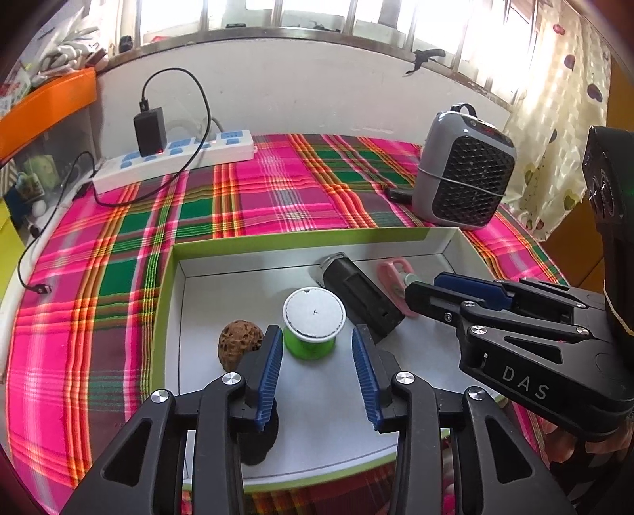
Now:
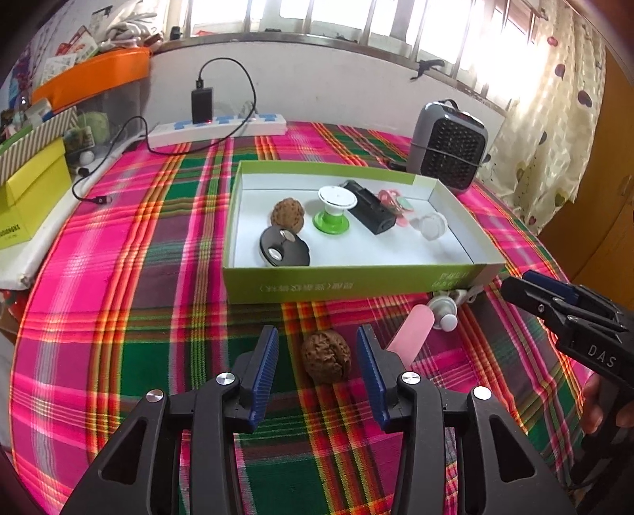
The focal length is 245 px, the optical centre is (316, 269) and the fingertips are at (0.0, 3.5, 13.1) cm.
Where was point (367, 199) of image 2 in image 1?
[361, 295]
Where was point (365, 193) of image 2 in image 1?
[359, 283]
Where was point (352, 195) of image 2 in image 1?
[334, 305]
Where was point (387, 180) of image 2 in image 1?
[389, 239]
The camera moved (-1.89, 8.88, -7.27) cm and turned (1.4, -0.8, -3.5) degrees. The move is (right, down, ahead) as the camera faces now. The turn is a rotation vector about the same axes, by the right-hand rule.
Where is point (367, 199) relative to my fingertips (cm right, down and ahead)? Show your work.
Match in image 1: (361, 295)
Lens distortion: small
With the camera's turn undone = (361, 295) rotated by (-1.4, 0.8, 3.5) degrees = (363, 304)
Parallax in y = 304 − 199 = 105 px
Pixels from centre = 304 − 269 = 35 px
Depth = (focal length × move down − pixels from centre × move ahead) ÷ parallax = (245 × 8.88 − 35 × (-7.27)) ÷ 105 = (2175.6 − (-254.45)) ÷ 105 = 2430.05 ÷ 105 = 23.1 cm
Right of the camera ≈ 5.0 cm
Down from the camera ≈ -7.0 cm
From the fingertips = (right, down, depth) − fingertips = (5.0, -7.0, 23.1) − (0.0, 3.5, 13.1) = (5.0, -10.5, 10.0) cm
Is that point where the fingertips would close? no
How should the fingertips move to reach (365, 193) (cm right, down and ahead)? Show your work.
Match in image 1: (359, 283)
Lens distortion: small
With the camera's turn undone = (359, 283) rotated by (-1.4, 0.8, 3.5) degrees = (361, 292)
Parallax in y = 292 − 193 = 99 px
Pixels from centre = 292 − 269 = 23 px
Depth = (focal length × move down − pixels from centre × move ahead) ÷ parallax = (245 × 8.88 − 23 × (-7.27)) ÷ 99 = (2175.6 − (-167.21)) ÷ 99 = 2342.81 ÷ 99 = 23.7 cm
Right of the camera ≈ 4.9 cm
Down from the camera ≈ -7.7 cm
From the fingertips = (right, down, depth) − fingertips = (4.9, -7.7, 23.7) − (0.0, 3.5, 13.1) = (4.9, -11.2, 10.6) cm
Is that point where the fingertips would close? no
